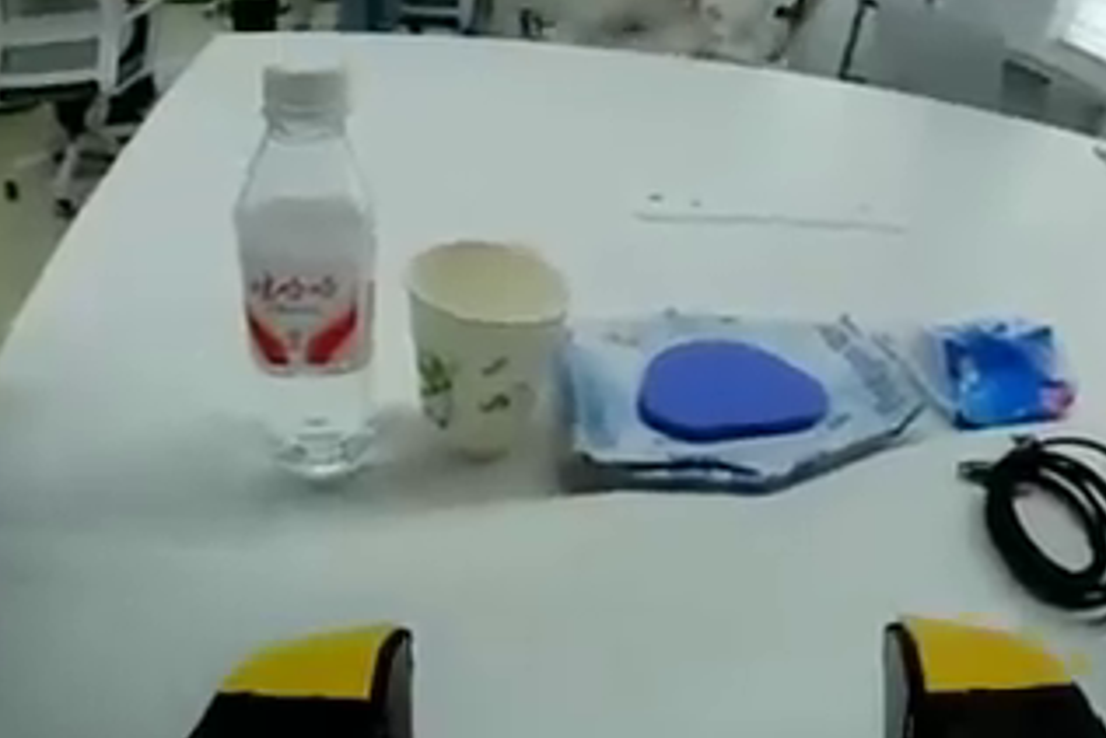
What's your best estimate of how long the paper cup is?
Approximately 9.9 cm.
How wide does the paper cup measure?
Approximately 6.1 cm.
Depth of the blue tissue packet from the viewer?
Approximately 47.7 cm.
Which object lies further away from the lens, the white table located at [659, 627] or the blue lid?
The blue lid.
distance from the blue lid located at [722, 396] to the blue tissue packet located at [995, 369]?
Approximately 22.0 cm.
